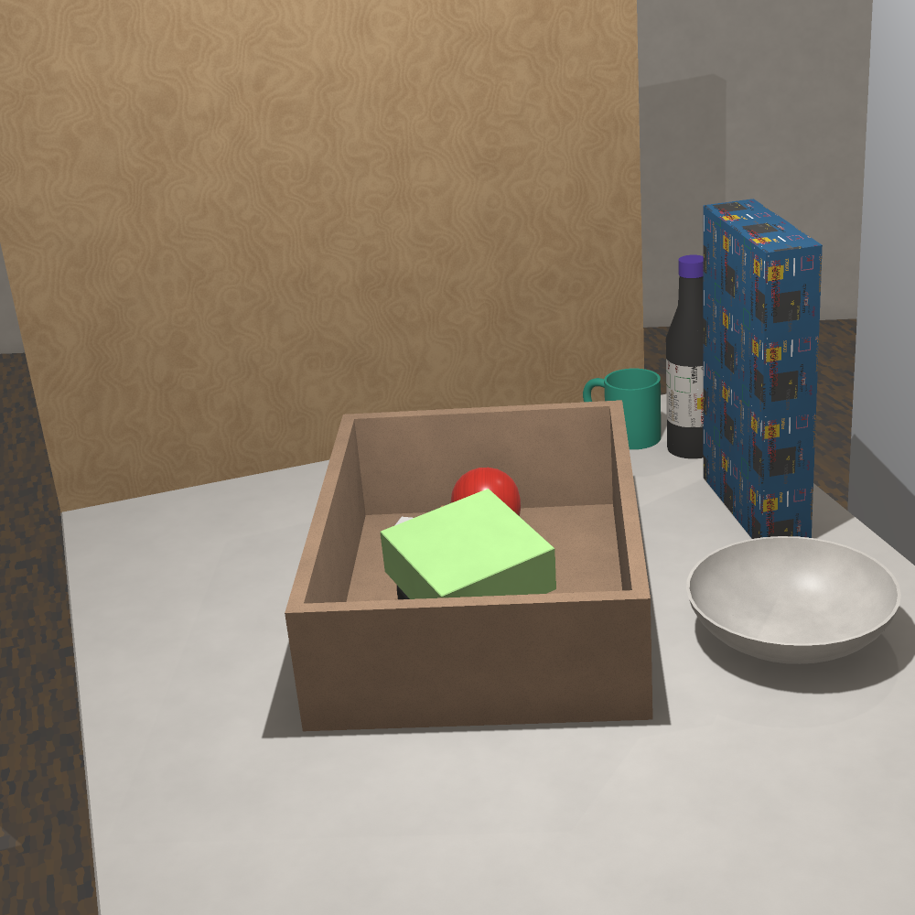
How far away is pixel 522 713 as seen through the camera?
3.925 ft

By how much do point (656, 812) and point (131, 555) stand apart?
68.8cm

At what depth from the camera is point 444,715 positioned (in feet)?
3.941

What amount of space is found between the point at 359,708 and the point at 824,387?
9.885ft

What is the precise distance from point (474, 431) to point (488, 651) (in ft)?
1.272

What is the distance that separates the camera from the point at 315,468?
5.522ft

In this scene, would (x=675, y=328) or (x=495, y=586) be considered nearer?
(x=495, y=586)

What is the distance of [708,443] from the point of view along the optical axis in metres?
1.546

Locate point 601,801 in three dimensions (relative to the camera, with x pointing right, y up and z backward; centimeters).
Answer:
(11.3, -27.0, -110.3)

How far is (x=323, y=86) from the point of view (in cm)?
172.0

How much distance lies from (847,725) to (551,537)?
1.350 feet

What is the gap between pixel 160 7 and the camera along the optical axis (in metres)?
1.630

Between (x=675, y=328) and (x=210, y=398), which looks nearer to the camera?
(x=675, y=328)

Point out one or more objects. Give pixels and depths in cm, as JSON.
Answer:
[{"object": "mug", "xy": [635, 402], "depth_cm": 163.7}, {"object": "box", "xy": [468, 552], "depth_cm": 123.4}]

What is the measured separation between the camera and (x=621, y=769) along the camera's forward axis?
1.138 metres

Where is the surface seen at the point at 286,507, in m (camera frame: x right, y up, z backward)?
(-0.193, -0.057, -1.598)

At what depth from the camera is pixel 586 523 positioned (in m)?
1.504

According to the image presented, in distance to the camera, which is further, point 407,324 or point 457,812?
point 407,324
